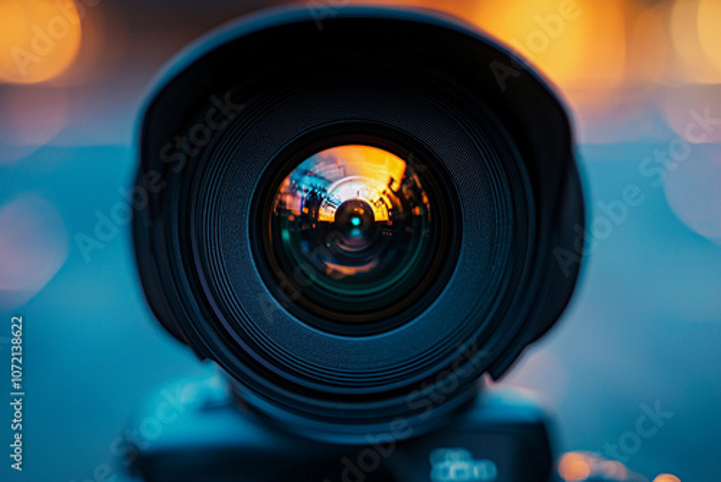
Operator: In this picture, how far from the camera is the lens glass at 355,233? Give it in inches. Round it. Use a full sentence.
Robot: Looking through the camera, the lens glass at 355,233 is about 8in away.
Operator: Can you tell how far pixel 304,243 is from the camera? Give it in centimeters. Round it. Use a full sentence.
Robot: Looking through the camera, pixel 304,243 is about 22cm away.
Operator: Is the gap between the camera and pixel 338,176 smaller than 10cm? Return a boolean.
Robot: False
